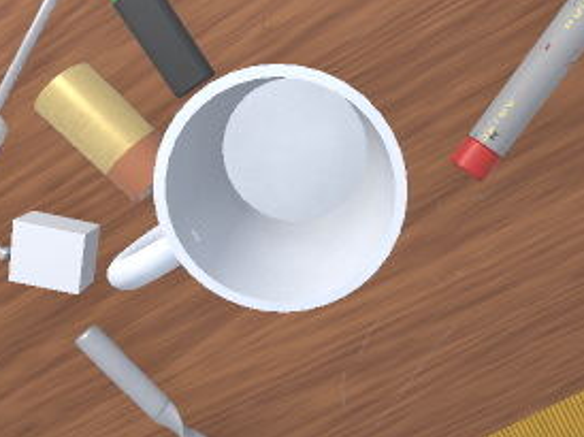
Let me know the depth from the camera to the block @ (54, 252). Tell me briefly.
It's roughly 21.8 cm from the lens.
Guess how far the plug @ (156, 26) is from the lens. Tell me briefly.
Close to 19.6 cm.
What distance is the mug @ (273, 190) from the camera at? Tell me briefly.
The depth is 21.7 cm.
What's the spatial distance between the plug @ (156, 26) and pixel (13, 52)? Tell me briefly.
Best guess: 6.2 cm.
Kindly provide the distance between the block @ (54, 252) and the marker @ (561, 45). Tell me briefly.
They're about 21.5 cm apart.
